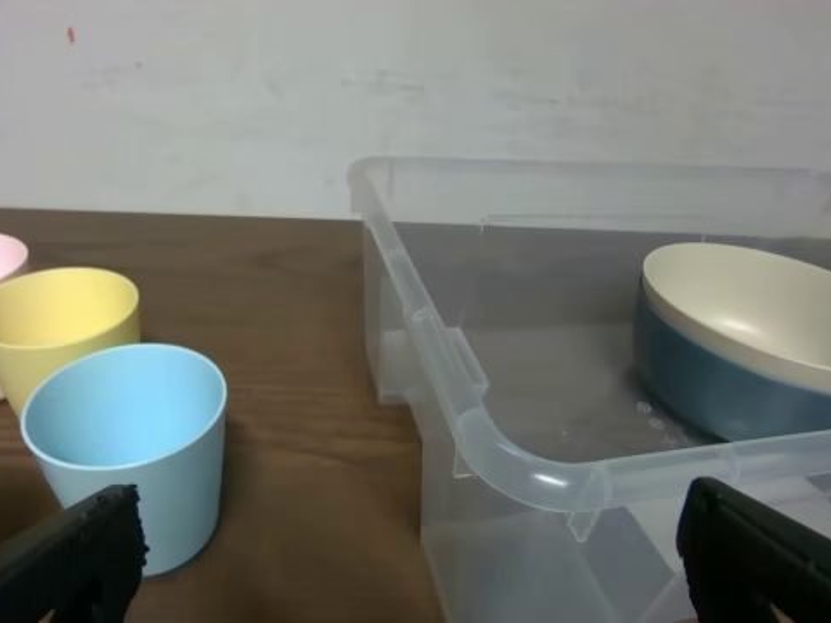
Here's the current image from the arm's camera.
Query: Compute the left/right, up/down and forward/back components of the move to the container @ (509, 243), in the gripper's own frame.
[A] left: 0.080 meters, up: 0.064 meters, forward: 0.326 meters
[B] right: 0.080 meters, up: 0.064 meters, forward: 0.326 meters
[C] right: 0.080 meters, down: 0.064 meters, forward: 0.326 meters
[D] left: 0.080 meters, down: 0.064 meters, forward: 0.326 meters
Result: [C]
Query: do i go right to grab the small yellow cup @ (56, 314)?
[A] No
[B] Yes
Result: [A]
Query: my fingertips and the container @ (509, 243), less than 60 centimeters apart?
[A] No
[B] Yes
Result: [B]
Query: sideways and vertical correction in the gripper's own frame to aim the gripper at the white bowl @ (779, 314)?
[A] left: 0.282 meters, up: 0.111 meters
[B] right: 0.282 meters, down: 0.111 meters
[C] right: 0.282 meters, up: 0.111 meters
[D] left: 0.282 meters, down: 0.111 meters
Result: [B]
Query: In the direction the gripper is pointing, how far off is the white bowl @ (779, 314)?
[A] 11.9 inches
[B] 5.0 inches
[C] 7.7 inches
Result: [A]
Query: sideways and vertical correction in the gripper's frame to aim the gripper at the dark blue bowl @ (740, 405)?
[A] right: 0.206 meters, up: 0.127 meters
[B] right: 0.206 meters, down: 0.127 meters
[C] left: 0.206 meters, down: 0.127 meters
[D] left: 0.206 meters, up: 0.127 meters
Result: [B]
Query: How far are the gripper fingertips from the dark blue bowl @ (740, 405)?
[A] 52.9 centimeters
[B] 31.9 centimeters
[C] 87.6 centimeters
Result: [B]
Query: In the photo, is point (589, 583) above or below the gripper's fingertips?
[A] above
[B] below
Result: [B]
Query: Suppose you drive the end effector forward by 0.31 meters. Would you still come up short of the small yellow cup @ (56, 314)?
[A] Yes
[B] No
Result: [B]
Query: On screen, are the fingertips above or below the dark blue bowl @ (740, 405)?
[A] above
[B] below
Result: [B]
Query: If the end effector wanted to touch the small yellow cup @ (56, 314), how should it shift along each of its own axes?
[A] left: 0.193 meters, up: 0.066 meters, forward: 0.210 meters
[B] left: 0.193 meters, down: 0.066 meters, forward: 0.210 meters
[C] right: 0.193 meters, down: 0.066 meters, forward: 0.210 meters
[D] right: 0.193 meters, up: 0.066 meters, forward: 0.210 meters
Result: [B]
